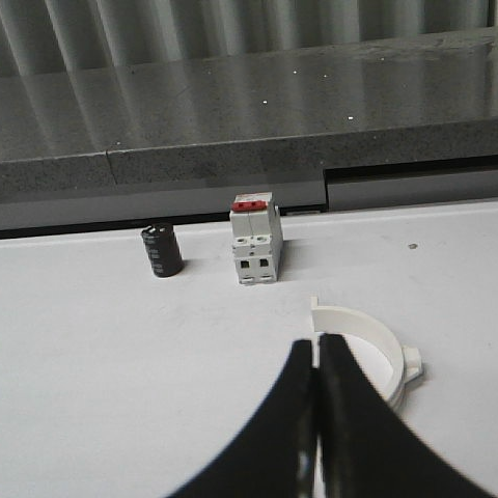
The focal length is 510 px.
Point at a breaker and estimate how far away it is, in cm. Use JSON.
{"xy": [255, 241], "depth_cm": 45.8}
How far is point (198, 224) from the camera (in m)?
0.595
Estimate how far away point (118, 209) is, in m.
0.600
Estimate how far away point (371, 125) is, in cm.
54.1
